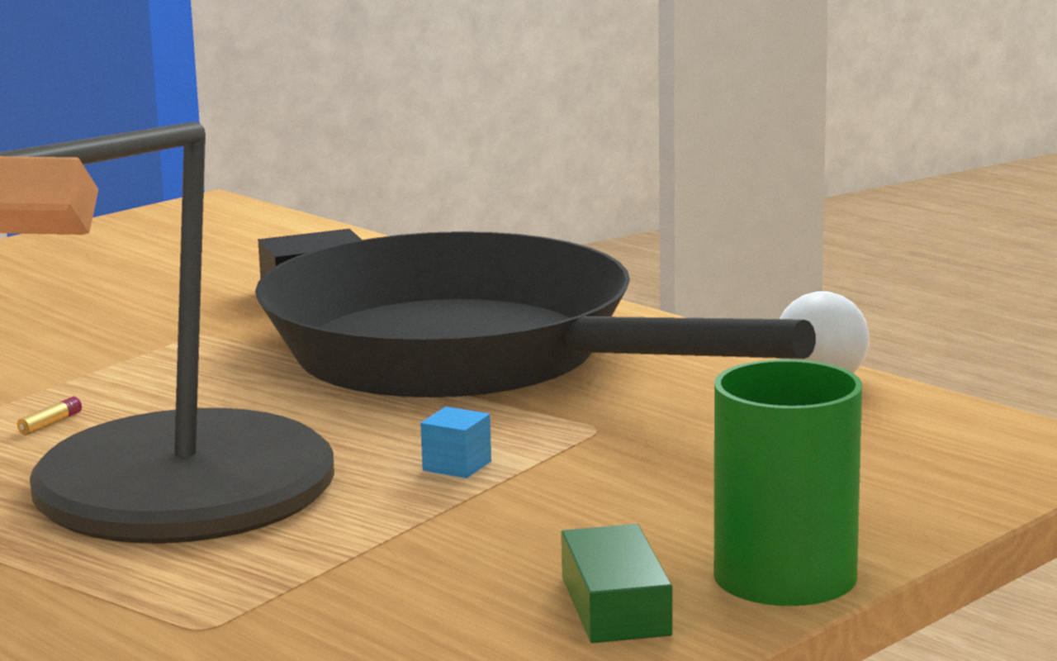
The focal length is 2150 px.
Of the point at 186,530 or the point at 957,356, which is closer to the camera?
the point at 186,530

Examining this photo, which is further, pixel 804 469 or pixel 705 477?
pixel 705 477

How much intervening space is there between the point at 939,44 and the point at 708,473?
4.134m

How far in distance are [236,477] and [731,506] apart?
278 millimetres

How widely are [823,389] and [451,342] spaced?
0.294 meters

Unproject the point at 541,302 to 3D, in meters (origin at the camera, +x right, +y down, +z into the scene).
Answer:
(0.009, -0.019, 1.456)

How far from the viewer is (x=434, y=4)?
4.383m

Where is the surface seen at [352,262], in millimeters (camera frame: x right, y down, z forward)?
(-120, -47, 1466)

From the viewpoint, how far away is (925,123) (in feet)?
16.997

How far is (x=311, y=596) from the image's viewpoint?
1.036 metres

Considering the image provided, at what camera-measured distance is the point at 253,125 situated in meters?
4.236

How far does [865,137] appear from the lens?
16.699 feet

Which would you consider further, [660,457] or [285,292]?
[285,292]

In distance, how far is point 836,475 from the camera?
3.279ft

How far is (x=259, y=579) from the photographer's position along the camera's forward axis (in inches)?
41.50

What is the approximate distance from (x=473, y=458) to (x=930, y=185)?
412.2cm

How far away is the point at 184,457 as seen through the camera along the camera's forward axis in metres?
1.165
